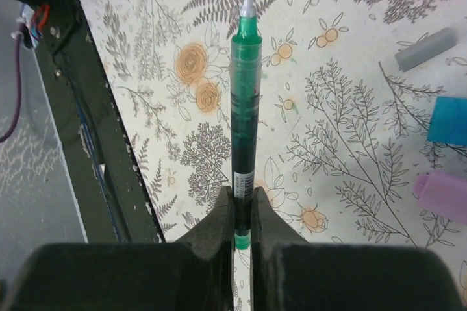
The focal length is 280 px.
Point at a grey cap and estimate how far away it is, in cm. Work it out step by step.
Pixel: (425, 49)
Opposite edges: (421, 39), (431, 58)
Apparent size = sqrt((431 - 421)^2 + (58 - 39)^2) = 21 px
Physical size ≈ 1.3 cm
Distance = focal length * physical size / apparent size = 280 * 1.3 / 21 = 17.3 cm
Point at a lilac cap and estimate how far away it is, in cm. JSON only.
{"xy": [464, 202], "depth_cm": 15.0}
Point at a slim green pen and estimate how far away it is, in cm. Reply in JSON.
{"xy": [246, 110], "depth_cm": 9.1}
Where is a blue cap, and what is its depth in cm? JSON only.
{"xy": [466, 121], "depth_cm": 15.4}
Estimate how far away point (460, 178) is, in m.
0.156
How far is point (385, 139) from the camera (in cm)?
18.6
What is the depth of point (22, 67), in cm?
45.4
